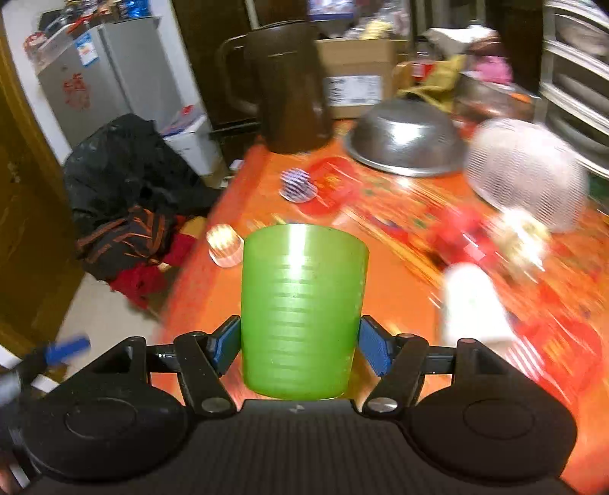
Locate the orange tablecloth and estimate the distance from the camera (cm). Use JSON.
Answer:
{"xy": [381, 243], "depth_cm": 34.8}

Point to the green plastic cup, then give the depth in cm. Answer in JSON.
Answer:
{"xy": [305, 308], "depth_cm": 11.4}

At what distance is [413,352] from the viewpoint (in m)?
0.083

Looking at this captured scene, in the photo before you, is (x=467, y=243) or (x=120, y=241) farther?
(x=120, y=241)

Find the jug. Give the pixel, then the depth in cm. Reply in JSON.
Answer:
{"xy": [289, 87], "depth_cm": 46.0}

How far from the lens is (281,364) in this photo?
11.2cm

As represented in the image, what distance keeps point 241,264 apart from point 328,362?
268mm

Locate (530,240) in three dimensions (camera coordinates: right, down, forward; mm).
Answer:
(250, -15, 235)

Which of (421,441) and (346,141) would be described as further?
(346,141)

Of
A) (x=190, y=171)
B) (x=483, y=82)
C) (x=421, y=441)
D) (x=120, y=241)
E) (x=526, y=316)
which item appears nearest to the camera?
(x=421, y=441)

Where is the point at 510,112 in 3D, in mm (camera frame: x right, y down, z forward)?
(478, -326, 456)

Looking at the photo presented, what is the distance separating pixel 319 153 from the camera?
52.7cm

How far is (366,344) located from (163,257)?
0.928m

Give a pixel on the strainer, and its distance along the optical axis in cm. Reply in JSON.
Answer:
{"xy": [525, 171], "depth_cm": 29.3}

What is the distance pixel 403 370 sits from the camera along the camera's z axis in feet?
0.240

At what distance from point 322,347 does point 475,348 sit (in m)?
0.061

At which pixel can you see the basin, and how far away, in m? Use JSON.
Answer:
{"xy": [407, 140], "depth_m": 0.431}

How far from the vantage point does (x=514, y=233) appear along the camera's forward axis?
246 mm

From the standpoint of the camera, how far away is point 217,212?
45.2cm

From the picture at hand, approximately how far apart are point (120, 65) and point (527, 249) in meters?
1.523

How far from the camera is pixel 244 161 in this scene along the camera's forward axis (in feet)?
1.823

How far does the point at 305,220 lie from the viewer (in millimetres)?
400
